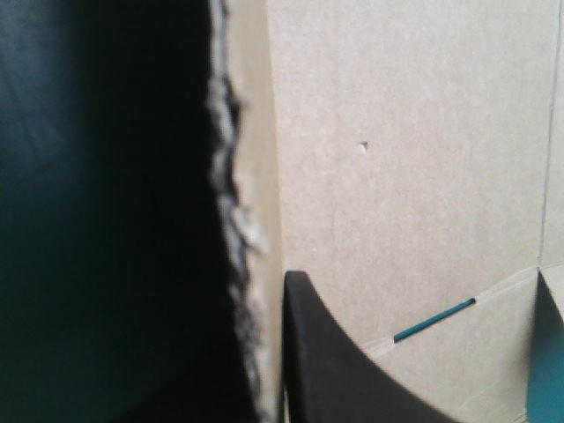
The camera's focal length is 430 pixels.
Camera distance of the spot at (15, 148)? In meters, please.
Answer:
The camera is separated from the spot at (15, 148) by 0.111 m.
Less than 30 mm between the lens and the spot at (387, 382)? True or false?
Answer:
false
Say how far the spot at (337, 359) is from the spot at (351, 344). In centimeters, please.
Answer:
The real-world distance between the spot at (337, 359) and the spot at (351, 344) is approximately 0.7 cm.
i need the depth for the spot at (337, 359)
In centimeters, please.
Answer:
The spot at (337, 359) appears at a camera distance of 7.6 cm.
